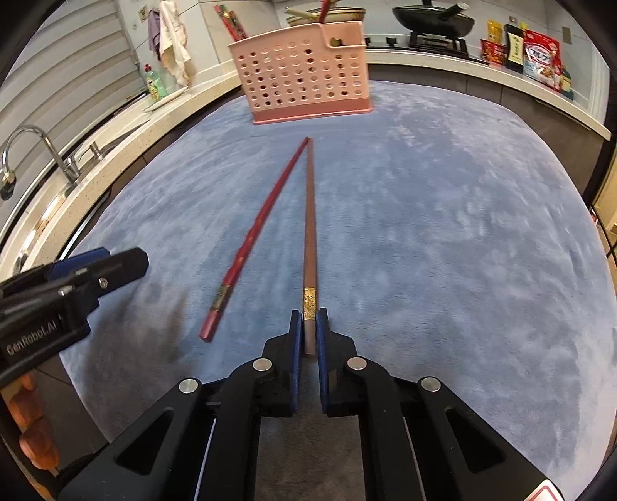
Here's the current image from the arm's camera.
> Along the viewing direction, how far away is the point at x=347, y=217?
6.9in.
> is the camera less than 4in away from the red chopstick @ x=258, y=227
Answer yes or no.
No.
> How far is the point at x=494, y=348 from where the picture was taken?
3.9in.
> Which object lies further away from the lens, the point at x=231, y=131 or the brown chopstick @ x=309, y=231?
The point at x=231, y=131.
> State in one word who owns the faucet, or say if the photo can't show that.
Unknown
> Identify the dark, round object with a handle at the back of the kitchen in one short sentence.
It is a wok-style pan.
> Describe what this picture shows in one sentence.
A robotic gripper reaches over a blue-gray surface in a kitchen, with two chopsticks and a pink perforated basket on it.
